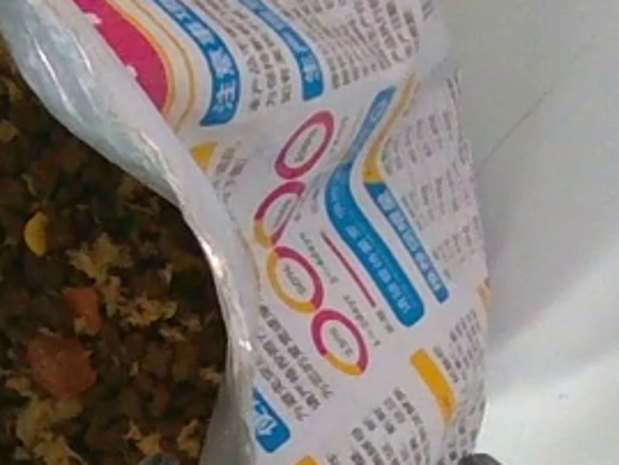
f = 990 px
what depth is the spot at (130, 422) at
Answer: 9.8 in
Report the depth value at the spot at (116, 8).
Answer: 6.6 in
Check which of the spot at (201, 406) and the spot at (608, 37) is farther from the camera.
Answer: the spot at (608, 37)
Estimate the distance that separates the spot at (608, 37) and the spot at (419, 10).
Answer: 5.8 in
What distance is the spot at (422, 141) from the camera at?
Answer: 11.9 in
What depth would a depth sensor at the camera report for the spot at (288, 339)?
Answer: 8.8 in
